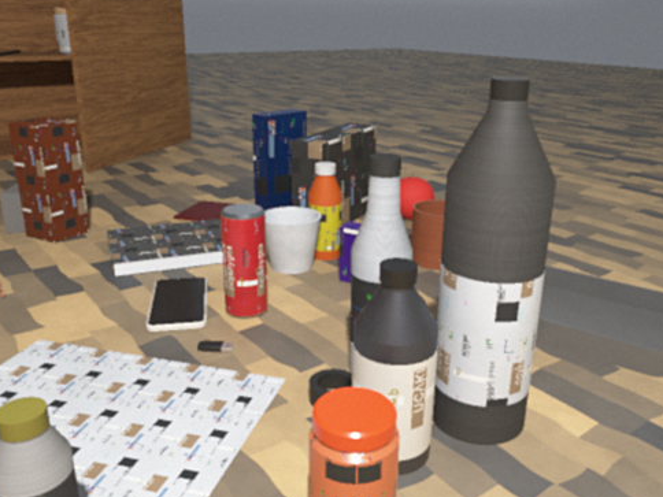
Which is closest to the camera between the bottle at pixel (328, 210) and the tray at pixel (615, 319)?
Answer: tray
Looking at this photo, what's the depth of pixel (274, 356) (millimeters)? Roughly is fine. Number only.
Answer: 705
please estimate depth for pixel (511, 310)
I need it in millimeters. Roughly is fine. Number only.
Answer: 516
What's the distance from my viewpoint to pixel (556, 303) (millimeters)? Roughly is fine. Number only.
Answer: 830
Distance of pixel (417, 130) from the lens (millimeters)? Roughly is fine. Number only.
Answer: 2053
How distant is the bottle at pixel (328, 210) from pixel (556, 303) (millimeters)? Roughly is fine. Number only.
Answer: 348
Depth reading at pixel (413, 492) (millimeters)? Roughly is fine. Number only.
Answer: 507
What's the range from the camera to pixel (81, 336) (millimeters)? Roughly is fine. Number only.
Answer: 747
